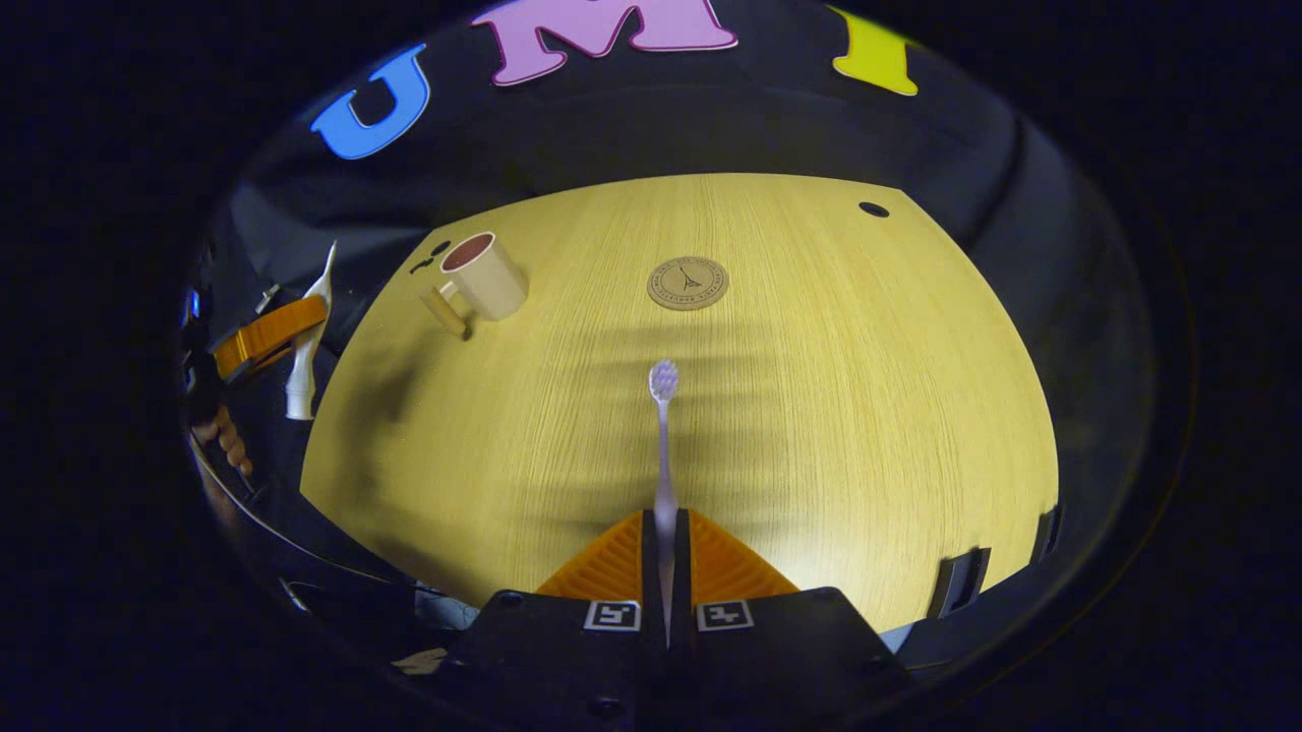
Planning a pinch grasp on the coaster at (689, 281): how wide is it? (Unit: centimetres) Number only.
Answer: 9
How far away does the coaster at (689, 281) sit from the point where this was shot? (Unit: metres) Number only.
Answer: 0.34
